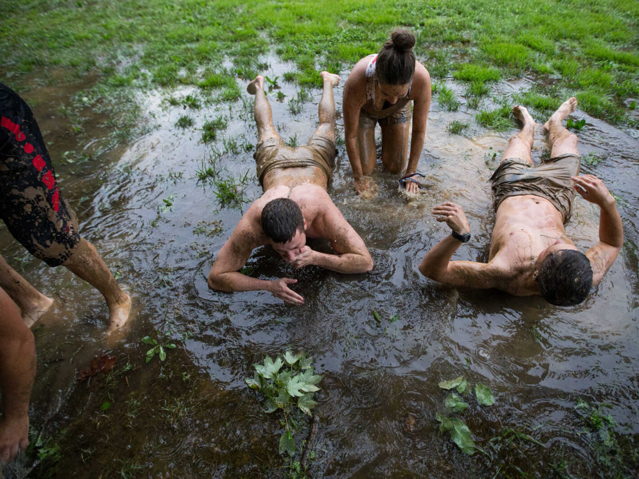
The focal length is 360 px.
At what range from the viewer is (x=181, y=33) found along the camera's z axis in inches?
350

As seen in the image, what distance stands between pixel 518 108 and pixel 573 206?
2016mm

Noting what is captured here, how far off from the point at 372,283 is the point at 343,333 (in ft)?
2.04

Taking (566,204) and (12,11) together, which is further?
(12,11)

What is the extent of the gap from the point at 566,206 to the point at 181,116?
566 cm

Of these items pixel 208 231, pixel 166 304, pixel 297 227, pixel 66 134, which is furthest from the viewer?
pixel 66 134

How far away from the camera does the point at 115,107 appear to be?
6371mm

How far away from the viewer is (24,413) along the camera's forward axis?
213cm

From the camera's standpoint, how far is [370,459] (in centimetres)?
236

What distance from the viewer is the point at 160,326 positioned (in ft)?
10.6

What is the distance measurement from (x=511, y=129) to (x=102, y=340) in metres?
5.77

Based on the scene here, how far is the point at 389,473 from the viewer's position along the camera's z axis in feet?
7.53

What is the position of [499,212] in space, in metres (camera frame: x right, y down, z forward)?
(1.90, -0.28, 3.76)

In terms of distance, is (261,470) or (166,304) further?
(166,304)

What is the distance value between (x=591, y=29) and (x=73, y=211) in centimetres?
984

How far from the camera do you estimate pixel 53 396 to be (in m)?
2.73

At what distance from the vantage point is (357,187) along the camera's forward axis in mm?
4487

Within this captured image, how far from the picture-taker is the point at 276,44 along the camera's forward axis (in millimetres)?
8135

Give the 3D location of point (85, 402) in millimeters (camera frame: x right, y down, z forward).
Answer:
(-1780, 1241, 2715)

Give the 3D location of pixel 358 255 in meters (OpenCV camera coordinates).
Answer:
(0.36, 0.15, 3.32)

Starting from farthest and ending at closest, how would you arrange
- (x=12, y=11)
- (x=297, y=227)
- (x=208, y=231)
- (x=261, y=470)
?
1. (x=12, y=11)
2. (x=208, y=231)
3. (x=297, y=227)
4. (x=261, y=470)

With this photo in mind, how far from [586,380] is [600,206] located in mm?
1473

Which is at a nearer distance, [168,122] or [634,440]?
[634,440]
